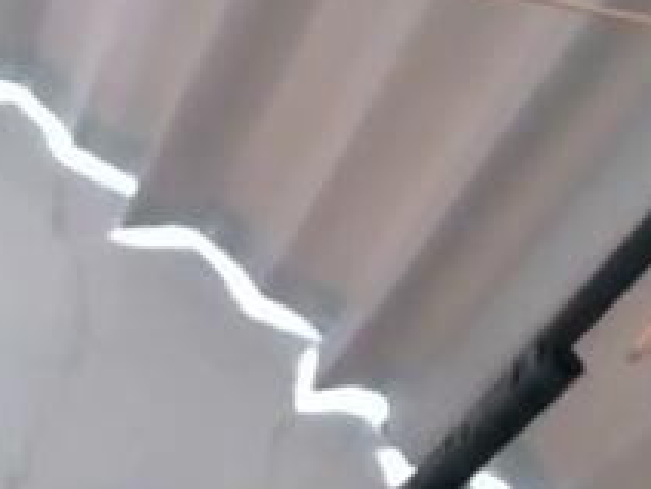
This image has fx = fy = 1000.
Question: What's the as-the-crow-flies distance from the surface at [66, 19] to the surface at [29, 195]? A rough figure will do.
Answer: 12 inches

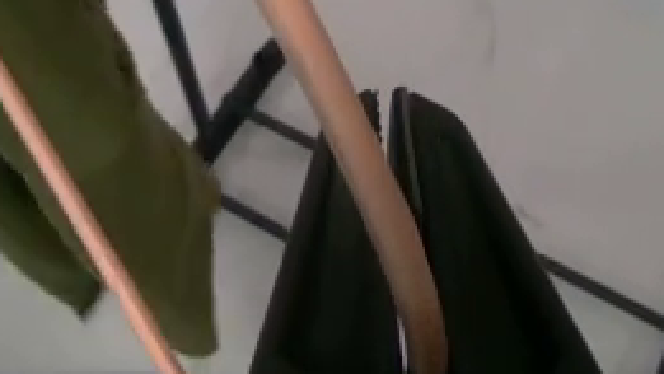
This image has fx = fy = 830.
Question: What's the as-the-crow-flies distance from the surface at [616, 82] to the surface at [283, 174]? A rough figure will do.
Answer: 22 inches

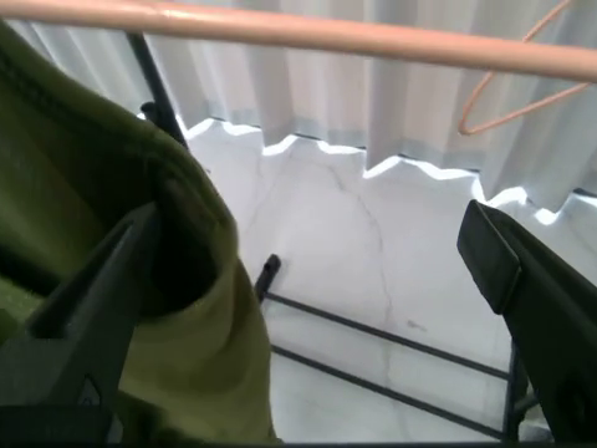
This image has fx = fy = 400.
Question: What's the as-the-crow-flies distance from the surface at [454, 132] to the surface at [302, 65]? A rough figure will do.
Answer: 21 inches

